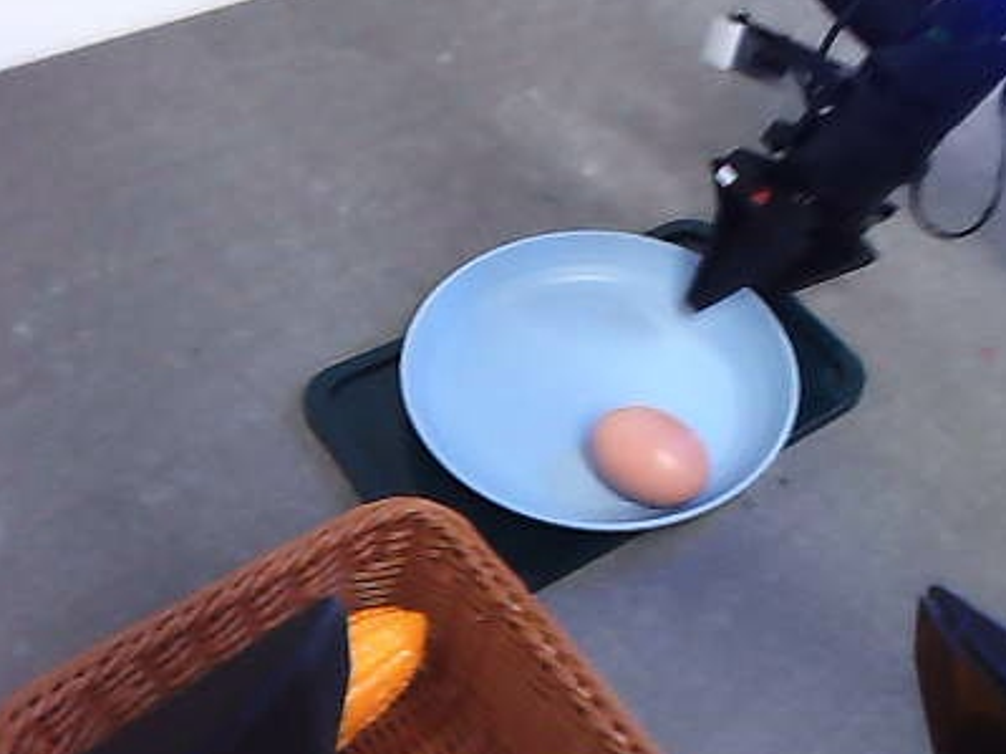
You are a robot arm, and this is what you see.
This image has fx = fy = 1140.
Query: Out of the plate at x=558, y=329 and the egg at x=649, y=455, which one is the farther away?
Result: the plate
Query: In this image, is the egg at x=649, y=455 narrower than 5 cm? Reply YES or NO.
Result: NO
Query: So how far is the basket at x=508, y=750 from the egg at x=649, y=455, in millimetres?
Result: around 152 mm
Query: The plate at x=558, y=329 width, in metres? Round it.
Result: around 0.21 m
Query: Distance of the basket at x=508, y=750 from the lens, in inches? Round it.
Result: around 18 in
